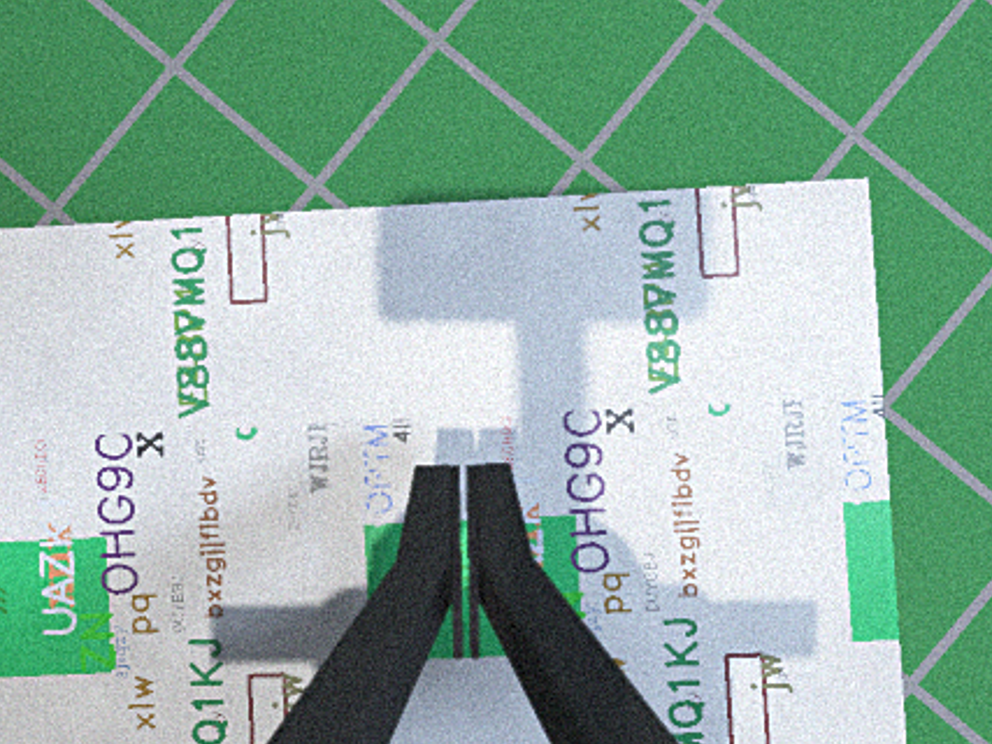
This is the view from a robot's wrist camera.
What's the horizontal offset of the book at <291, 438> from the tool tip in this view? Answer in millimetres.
I need to move sideways to line up with the book at <291, 438>, and the move is 38 millimetres left.
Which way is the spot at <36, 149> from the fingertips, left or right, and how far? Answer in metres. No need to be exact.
The sideways correction needed to align the end effector with the spot at <36, 149> is 0.11 metres left.
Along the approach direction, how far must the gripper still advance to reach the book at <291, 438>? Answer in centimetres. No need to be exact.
In the gripper's forward direction, the gap from the tips to the book at <291, 438> measures 3 centimetres.
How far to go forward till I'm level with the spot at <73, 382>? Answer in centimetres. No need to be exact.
For the fingertips to be even with the spot at <73, 382>, the arm must advance 4 centimetres.
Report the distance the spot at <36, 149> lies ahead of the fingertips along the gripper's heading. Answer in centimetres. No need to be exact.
The fingertips would draw level with the spot at <36, 149> after a forward move of 8 centimetres.
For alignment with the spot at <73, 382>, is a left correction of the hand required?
yes
